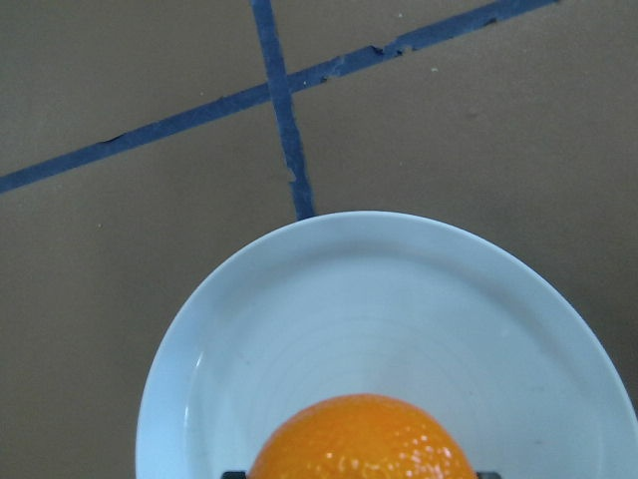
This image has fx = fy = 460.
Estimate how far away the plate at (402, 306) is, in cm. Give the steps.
True size ≈ 17.1 cm
Opposite edges: (160, 345), (600, 345)
Size in pixels = 600 - 160 = 440 px
Distance from the camera = focal length * true size / size in pixels = 460 * 17.1 / 440 = 17.9 cm
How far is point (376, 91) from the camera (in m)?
0.211
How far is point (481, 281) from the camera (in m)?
0.181
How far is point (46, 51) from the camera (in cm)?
27.1
